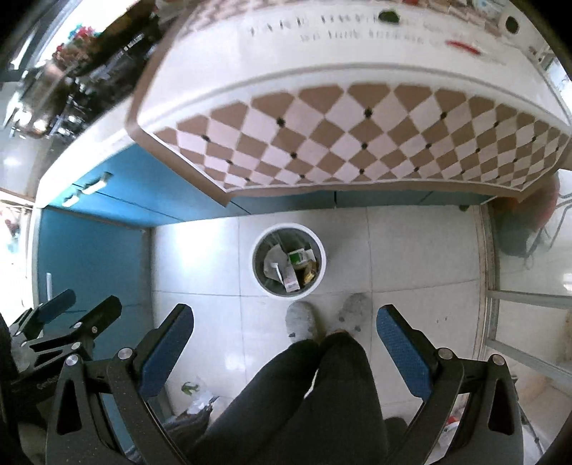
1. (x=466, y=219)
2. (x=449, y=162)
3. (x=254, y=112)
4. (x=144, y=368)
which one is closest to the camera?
(x=144, y=368)

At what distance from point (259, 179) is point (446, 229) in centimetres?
87.1

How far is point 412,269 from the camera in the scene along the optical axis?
0.831 metres

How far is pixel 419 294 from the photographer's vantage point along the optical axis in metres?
0.811

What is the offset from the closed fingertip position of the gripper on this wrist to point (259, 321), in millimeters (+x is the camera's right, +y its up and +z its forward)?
(-116, -317, 821)

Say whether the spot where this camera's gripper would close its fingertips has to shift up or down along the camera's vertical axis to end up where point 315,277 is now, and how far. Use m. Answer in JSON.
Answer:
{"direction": "down", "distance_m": 0.076}

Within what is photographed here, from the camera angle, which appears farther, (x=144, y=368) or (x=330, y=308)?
(x=330, y=308)

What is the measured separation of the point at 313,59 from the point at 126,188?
55.7 centimetres

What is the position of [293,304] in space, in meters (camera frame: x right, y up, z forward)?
(0.038, -0.259, 0.896)

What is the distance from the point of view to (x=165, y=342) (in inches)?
3.13

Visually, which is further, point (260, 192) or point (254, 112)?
point (260, 192)

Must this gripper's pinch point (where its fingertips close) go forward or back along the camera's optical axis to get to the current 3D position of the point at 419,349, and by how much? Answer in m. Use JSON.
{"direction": "back", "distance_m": 0.057}

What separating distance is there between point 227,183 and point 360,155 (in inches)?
11.27

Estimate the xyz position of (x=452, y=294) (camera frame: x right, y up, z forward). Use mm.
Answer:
(765, -235, 771)

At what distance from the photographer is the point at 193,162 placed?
36.3 centimetres

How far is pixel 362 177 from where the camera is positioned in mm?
422

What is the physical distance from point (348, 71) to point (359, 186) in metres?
0.304

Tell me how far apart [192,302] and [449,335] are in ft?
4.183

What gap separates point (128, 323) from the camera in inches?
33.93

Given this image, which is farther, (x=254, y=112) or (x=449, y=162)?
(x=449, y=162)

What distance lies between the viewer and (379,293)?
85.3cm

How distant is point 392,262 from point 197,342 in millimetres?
1018

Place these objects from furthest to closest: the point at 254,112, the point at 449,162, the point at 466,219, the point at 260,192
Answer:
the point at 466,219
the point at 260,192
the point at 449,162
the point at 254,112

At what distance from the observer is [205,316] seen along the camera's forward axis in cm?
101.1

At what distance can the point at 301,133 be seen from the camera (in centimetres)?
29.2

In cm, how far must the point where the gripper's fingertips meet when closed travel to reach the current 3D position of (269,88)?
23.0

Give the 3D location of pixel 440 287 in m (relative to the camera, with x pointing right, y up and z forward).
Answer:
(0.692, -0.199, 0.791)
